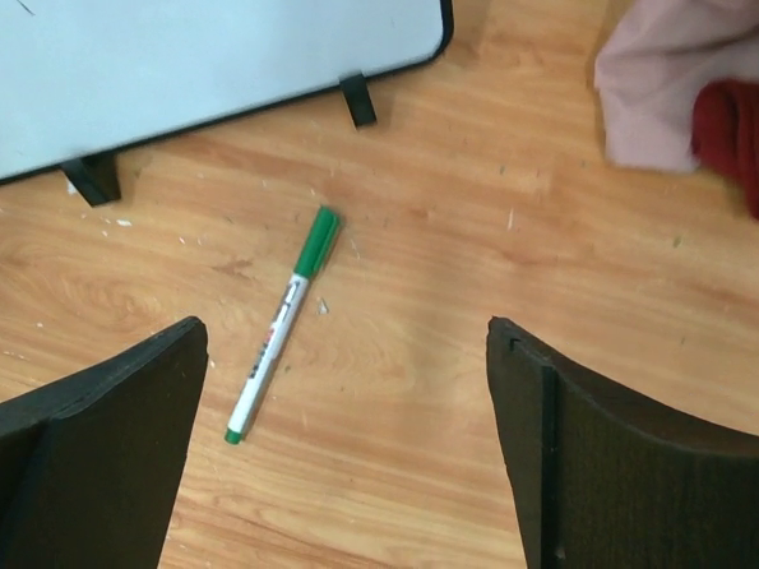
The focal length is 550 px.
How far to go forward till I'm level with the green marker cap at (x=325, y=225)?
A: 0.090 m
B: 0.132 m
B
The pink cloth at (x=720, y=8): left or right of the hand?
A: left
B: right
B
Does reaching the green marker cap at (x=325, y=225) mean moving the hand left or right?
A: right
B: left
B
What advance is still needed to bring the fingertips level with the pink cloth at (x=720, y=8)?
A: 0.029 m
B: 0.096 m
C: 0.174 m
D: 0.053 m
C
